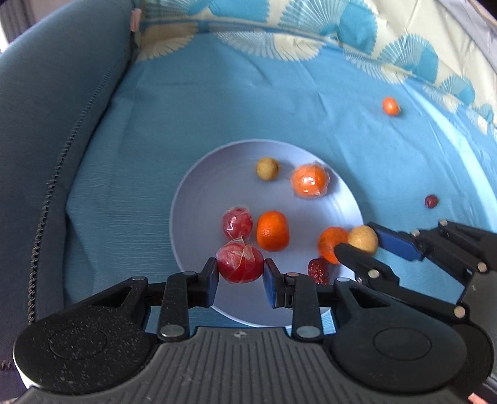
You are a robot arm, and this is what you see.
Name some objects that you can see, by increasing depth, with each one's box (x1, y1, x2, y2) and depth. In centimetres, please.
orange fruit: [256, 211, 290, 252]; 20.2 cm
orange fruit: [318, 227, 349, 265]; 21.0 cm
plastic-wrapped orange fruit: [290, 163, 330, 198]; 23.0 cm
lavender plate: [170, 140, 363, 327]; 24.3 cm
small dark red berry: [424, 194, 439, 209]; 27.4 cm
small orange fruit: [382, 97, 400, 116]; 35.2 cm

